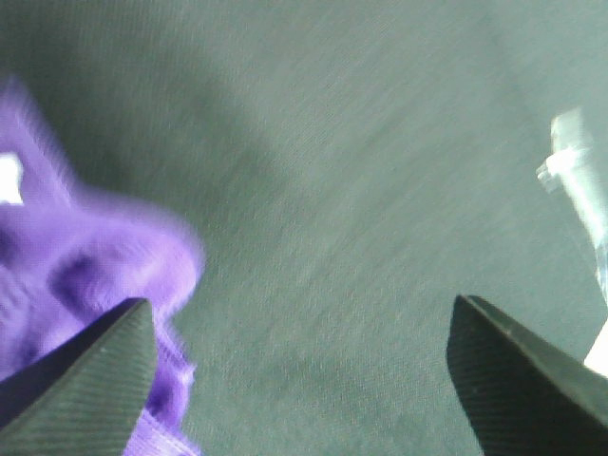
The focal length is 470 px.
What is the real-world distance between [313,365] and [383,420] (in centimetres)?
6.0

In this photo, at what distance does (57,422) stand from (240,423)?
156 millimetres

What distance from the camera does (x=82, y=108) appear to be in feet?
0.569

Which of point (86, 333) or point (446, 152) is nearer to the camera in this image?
point (86, 333)

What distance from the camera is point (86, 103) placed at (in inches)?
6.86

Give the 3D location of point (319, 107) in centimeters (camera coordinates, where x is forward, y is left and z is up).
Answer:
(22.5, -0.8, 4.8)

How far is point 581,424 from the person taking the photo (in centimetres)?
7.0

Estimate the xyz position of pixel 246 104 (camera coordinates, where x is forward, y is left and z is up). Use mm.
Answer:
(205, 24, 45)

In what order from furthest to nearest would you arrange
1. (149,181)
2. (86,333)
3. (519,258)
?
(519,258) → (149,181) → (86,333)

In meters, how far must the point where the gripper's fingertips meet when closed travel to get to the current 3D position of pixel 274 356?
0.108

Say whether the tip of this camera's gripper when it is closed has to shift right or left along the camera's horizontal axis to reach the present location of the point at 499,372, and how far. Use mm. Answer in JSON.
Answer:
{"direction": "right", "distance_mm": 40}

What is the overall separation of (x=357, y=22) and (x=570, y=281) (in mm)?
242

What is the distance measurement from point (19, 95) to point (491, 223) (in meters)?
0.255

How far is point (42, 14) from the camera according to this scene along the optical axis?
0.544ft

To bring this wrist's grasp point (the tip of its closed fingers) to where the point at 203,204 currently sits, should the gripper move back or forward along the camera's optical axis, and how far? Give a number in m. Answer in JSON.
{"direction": "forward", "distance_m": 0.078}

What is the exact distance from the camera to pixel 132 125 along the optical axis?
0.182m

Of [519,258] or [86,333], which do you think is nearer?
[86,333]

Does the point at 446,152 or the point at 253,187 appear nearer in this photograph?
the point at 253,187

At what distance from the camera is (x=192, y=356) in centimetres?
20.1

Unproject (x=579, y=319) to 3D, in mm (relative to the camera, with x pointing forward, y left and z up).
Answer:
(345, -202, -82)

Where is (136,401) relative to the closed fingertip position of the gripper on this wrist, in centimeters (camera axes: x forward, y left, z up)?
(-1.3, 3.8, -1.3)

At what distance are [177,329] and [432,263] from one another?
147 millimetres

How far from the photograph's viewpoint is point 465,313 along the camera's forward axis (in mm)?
111

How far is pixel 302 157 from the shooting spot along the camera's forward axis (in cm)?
22.2

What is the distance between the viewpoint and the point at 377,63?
0.240m

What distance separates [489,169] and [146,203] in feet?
0.670

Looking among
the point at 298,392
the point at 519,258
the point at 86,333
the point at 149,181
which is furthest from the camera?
the point at 519,258
